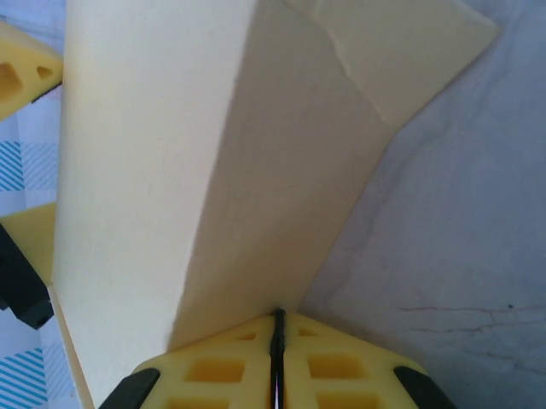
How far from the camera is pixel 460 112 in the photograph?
6.2cm

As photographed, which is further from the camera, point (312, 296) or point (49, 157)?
point (49, 157)

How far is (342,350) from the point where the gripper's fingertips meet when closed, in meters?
0.028

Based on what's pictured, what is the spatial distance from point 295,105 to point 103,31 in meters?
0.072

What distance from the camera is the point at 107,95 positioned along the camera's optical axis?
0.093 m

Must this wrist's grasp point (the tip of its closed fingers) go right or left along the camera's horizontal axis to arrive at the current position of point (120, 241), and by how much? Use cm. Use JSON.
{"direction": "left", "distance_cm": 4.2}

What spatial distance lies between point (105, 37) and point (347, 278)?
0.092 m

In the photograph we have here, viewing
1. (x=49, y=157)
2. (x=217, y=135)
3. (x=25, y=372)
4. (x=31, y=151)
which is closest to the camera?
(x=217, y=135)

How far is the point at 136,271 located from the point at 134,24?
0.059 meters

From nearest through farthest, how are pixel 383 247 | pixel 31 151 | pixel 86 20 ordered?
pixel 383 247
pixel 86 20
pixel 31 151

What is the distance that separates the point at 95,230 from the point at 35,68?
0.065m

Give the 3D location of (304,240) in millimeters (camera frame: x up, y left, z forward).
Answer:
(-8, -8, 77)

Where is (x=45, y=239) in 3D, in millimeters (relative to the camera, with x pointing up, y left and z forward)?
(-18, 120, 178)

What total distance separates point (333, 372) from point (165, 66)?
7.1 cm

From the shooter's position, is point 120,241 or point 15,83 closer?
point 120,241

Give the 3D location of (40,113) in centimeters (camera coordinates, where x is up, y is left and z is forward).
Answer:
(10.8, 26.9, 39.0)

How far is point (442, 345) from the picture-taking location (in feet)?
0.218

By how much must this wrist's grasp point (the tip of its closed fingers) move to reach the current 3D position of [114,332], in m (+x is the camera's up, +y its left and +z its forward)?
(-0.002, 0.047, 0.005)

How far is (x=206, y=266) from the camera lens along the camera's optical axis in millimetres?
65

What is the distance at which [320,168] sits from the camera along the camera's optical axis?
0.217ft

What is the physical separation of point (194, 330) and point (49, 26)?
37.6 centimetres

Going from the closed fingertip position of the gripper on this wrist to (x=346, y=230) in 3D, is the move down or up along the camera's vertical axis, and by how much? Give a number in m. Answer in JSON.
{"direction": "up", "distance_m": 0.029}

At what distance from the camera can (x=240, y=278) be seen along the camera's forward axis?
72 millimetres

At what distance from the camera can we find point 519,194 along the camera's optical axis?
0.183 feet

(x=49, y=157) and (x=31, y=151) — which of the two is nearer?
(x=49, y=157)

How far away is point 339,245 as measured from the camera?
84 mm

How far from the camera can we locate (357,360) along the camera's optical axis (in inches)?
2.59
